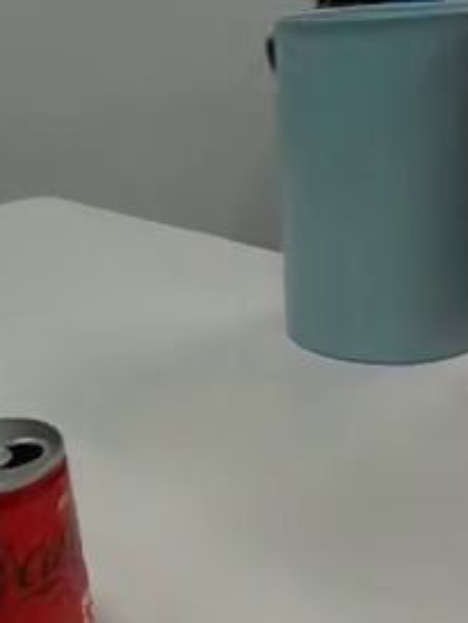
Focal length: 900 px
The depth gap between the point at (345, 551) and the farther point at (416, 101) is 5.6 inches.
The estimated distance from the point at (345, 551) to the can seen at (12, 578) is 7.0 inches.
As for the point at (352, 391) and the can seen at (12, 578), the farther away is the point at (352, 391).
